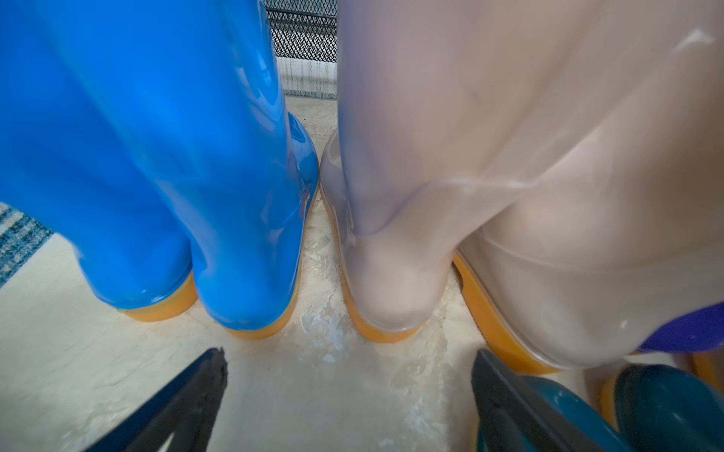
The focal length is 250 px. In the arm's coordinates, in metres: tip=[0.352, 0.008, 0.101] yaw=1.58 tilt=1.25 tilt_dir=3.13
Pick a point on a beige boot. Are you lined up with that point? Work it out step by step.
Beige boot: at (391, 235)
Where the gripper would land if lowered vertically: (341, 410)
Gap right in the image ≈ 0.018 m
Gap up in the image ≈ 0.045 m
Image right, in the arm's axes = (cos(yaw), sin(yaw)) = (cos(1.58), sin(1.58)) = (-0.009, 1.000)
Image up, in the arm's axes = (-sin(yaw), cos(yaw)) = (-1.000, -0.009)
Move = gap right · image right + gap up · image up = 0.018 · (-0.009, 1.000) + 0.045 · (-1.000, -0.009) = (-0.045, 0.018) m
Goal = tip + move = (0.352, 0.008) + (-0.045, 0.018) = (0.307, 0.026) m
Length of the move = √((-0.045)² + 0.018²) = 0.048 m
Lined up (within 0.02 m)? 0.048 ≥ 0.02, so no
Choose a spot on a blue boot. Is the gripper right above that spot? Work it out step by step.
Blue boot: at (243, 218)
Where the gripper would land if lowered vertically: (341, 410)
Gap right in the image ≈ -0.049 m
Gap up in the image ≈ 0.048 m
Image right, in the arm's axes = (cos(yaw), sin(yaw)) = (cos(1.58), sin(1.58)) = (-0.009, 1.000)
Image up, in the arm's axes = (-sin(yaw), cos(yaw)) = (-1.000, -0.009)
Move = gap right · image right + gap up · image up = -0.049 · (-0.009, 1.000) + 0.048 · (-1.000, -0.009) = (-0.048, -0.049) m
Goal = tip + move = (0.352, 0.008) + (-0.048, -0.049) = (0.304, -0.041) m
Length of the move = √((-0.048)² + (-0.049)²) = 0.069 m
Lined up (within 0.02 m)? 0.069 ≥ 0.02, so no
